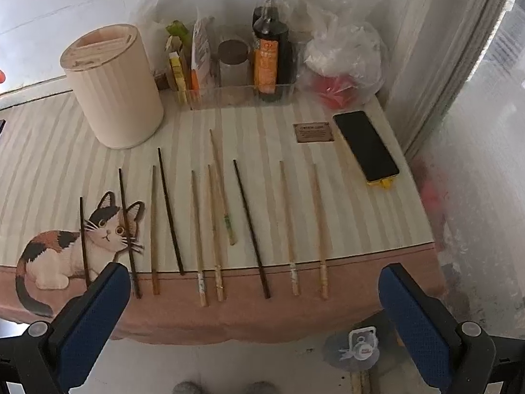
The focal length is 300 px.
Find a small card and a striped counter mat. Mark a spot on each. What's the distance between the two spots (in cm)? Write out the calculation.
Small card: at (313, 132), depth ≈ 65.9 cm
Striped counter mat: at (55, 152), depth ≈ 63.9 cm
Difference in the image plane ≈ 64.5 cm
Depth difference = 65.9 − 63.9 = 2.0 cm
Total distance = √(difference in the image plane² + depth difference²) = √(64.5² + 2.0²) = 64.5 cm
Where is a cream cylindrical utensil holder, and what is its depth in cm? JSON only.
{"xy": [113, 85], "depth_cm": 49.5}
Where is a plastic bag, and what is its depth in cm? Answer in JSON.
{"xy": [343, 56], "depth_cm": 55.6}
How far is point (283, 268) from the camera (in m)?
0.50
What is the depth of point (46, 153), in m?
0.64
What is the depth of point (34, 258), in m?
0.49
